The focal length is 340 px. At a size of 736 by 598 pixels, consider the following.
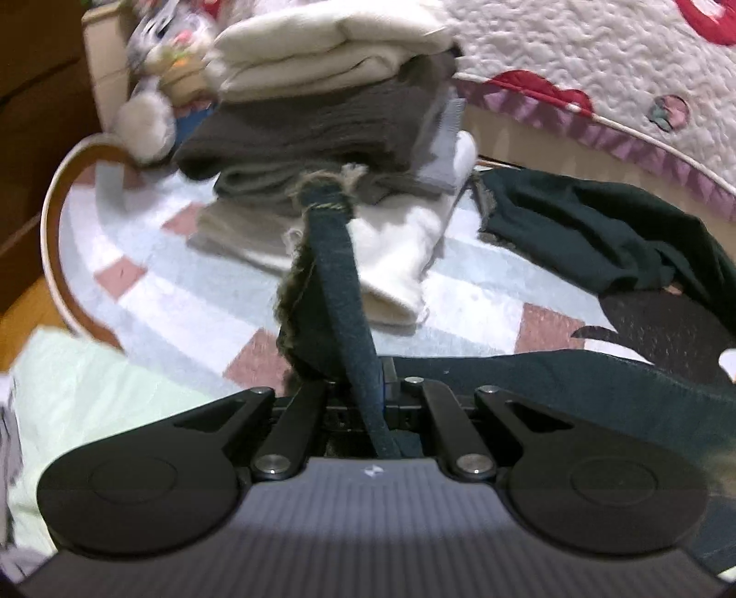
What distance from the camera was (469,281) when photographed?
1.138 ft

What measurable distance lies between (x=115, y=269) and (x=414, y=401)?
43.4 cm

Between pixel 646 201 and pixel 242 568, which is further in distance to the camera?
pixel 646 201

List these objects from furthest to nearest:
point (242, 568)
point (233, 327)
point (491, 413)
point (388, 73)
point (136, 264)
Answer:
point (136, 264)
point (233, 327)
point (388, 73)
point (491, 413)
point (242, 568)

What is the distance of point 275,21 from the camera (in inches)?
9.43

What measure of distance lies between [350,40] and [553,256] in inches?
12.34

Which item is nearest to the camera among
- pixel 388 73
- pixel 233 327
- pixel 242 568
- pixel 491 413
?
pixel 242 568

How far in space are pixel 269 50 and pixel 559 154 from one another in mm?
474

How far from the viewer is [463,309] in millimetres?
320

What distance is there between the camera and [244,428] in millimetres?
73

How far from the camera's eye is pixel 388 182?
1.022ft

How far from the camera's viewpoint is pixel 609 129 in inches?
16.13

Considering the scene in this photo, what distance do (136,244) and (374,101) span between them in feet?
1.183

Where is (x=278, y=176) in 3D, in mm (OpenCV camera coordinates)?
(-89, -108, 318)

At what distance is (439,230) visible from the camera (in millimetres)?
342

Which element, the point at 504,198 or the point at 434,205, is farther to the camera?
the point at 504,198

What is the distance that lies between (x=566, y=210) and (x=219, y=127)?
420mm

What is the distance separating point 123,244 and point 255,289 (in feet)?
0.800

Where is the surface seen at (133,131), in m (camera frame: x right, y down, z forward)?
(-0.422, -0.277, 0.462)

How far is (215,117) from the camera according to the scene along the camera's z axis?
0.314 m

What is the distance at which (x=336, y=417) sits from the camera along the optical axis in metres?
0.096

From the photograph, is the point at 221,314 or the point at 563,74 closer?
the point at 221,314

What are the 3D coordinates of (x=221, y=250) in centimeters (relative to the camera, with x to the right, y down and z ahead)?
(-17.5, -4.3, 38.2)
